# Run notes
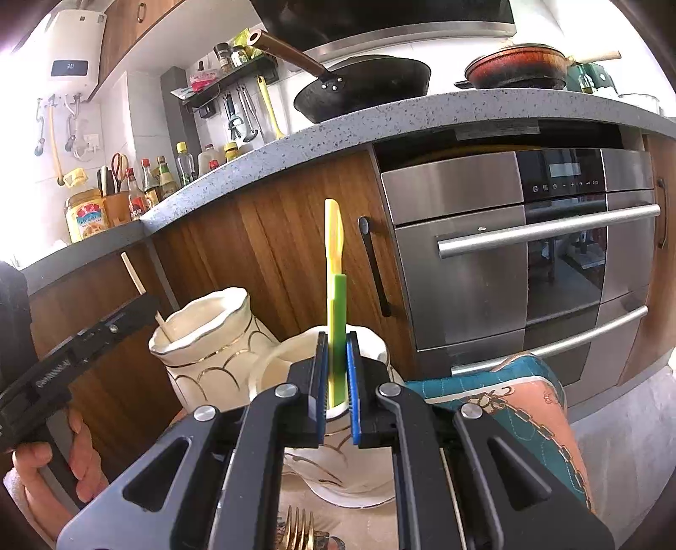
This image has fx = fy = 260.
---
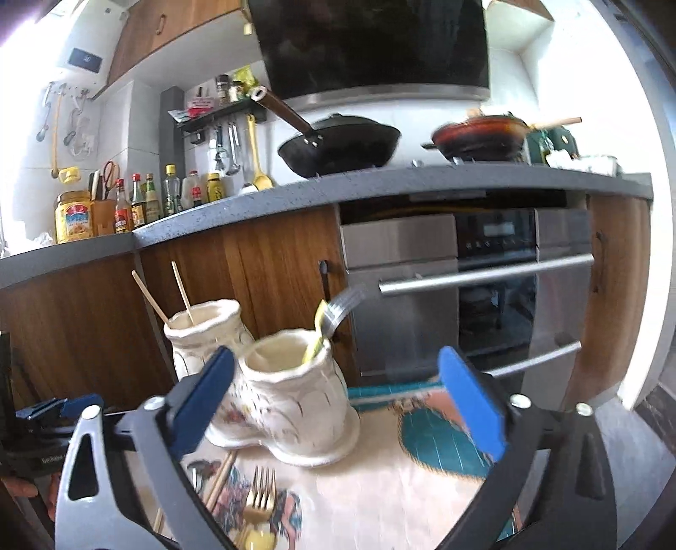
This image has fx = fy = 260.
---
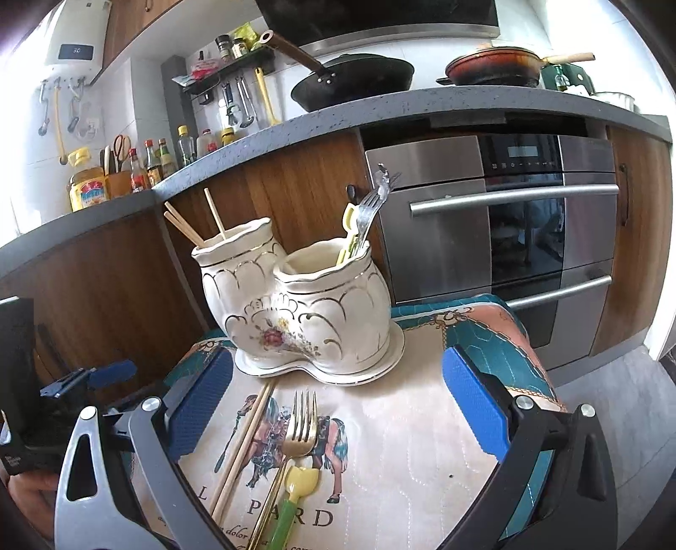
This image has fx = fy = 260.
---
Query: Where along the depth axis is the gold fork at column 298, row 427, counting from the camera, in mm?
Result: 191 mm.
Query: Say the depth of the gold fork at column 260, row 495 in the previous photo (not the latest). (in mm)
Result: 167 mm.
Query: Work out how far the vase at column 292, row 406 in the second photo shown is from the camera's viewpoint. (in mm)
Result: 177 mm.
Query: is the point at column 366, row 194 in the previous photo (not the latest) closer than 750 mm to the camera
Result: Yes.
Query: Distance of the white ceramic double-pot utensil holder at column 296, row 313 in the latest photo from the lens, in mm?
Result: 190 mm.
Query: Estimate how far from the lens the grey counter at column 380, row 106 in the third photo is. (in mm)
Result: 330 mm.
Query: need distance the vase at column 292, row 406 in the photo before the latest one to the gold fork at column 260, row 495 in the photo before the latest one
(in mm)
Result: 107 mm.
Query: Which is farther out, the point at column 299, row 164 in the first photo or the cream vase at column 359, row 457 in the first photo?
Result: The point at column 299, row 164 in the first photo.
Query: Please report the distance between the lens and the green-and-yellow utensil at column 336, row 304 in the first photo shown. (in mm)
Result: 111 mm.
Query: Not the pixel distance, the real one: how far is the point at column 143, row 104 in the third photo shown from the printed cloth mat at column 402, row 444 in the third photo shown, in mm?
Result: 1294 mm.
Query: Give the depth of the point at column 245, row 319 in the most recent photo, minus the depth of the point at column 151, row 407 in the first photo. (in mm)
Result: -157 mm.
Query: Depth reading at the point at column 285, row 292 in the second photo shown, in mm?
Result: 467 mm.
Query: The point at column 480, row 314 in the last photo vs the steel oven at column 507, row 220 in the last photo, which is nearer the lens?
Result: The point at column 480, row 314 in the last photo.
